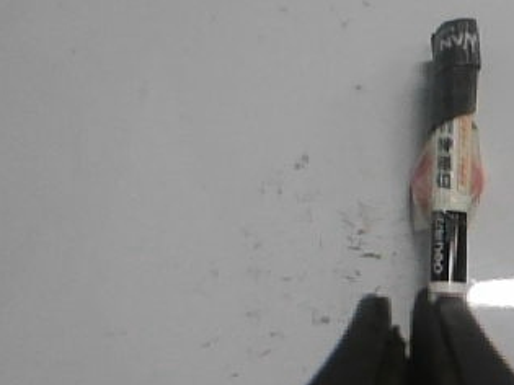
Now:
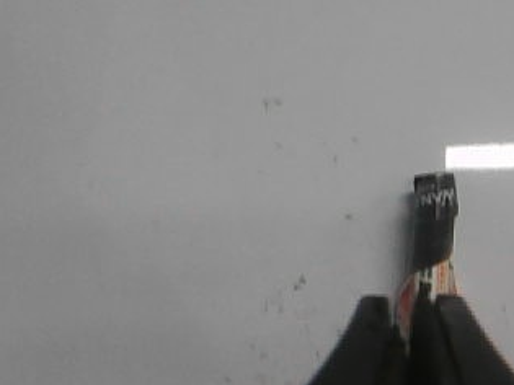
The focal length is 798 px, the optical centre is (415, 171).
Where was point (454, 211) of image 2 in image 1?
[477, 63]
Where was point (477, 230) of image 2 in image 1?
[506, 102]
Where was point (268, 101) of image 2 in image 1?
out of view
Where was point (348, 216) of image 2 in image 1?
[358, 86]
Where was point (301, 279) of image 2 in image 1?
[303, 157]
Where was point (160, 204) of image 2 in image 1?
[146, 75]
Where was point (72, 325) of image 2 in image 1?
[37, 209]
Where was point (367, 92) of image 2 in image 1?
out of view
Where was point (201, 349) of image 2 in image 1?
[185, 238]
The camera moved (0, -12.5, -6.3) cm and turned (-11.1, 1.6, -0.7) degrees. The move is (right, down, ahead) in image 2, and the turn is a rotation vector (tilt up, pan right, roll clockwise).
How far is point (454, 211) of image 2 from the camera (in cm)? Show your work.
Match in image 1: (477, 63)
Lens distortion: small
Corrected for the turn = (477, 63) rotated by (11.1, -1.6, 0.7) degrees = (459, -100)
Parallax in y = -100 - 211 = -311 px
Pixels from centre = -100 - 171 = -271 px
Depth = (focal length * move down - pixels from centre * move ahead) / parallax = (798 * (-12.5) - (-271) * (-6.3)) / (-311) = (-9975 - 1707.3) / (-311) = -11682.3 / (-311) = 37.6 cm
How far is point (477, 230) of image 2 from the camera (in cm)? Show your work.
Match in image 1: (506, 102)
Lens distortion: small
Corrected for the turn = (506, 102) rotated by (11.1, -1.6, 0.7) degrees = (488, -57)
Parallax in y = -57 - 230 = -287 px
Pixels from centre = -57 - 171 = -228 px
Depth = (focal length * move down - pixels from centre * move ahead) / parallax = (798 * (-12.5) - (-228) * (-6.3)) / (-287) = (-9975 - 1436.4) / (-287) = -11411.4 / (-287) = 39.8 cm
